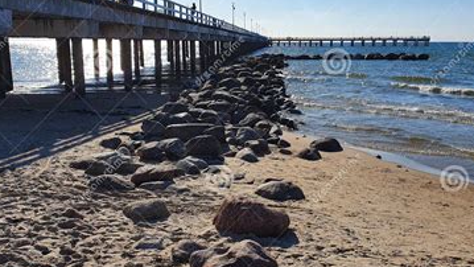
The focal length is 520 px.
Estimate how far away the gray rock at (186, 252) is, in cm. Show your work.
Endpoints: (173, 262), (196, 241)
Actual size ≈ 29.7 cm
Apparent size = √((196 − 173)² + (262 − 241)²) = 31 px
Distance from the camera = focal length × actual size / apparent size = 520 × 29.7 / 31 = 498.2 cm
